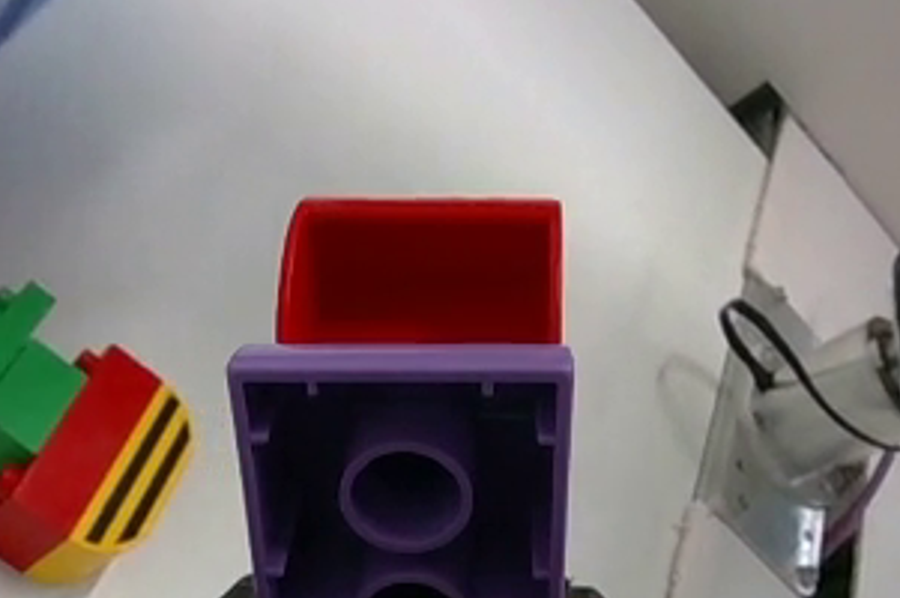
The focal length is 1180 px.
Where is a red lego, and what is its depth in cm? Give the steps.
Pixel: (381, 270)
Edge pixels: (282, 273), (560, 273)
Span in the image = 560 - 282 = 278 px
Actual span ≈ 3.1 cm
Distance from the camera = focal length × actual span / span in the image = 1180 × 3.1 / 278 = 13.2 cm
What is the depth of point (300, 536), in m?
0.127
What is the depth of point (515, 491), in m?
0.123
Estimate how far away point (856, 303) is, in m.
0.807
